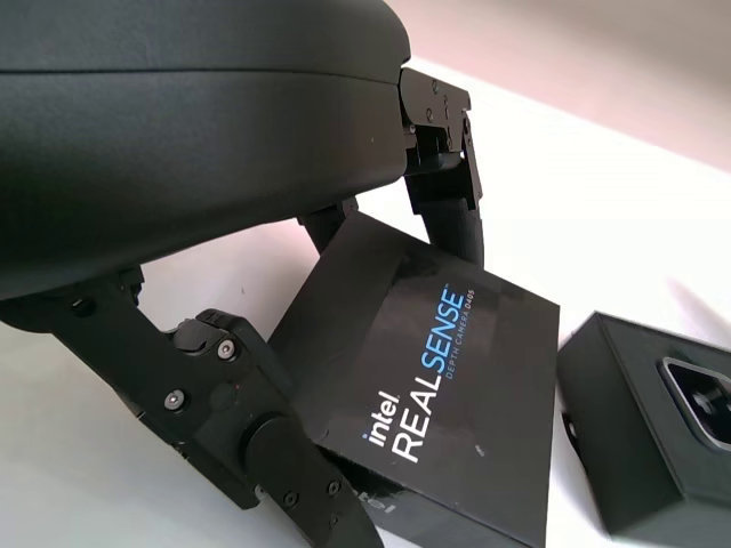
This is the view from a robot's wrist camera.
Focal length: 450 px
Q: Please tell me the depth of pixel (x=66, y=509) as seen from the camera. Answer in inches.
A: 4.9 in
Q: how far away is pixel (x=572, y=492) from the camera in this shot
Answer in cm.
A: 17.7 cm
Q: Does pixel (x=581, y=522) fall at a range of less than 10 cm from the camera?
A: no
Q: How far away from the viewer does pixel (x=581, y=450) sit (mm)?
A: 188 mm
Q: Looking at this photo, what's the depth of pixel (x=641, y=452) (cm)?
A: 15.9 cm
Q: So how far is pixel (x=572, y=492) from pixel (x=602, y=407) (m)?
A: 0.036 m
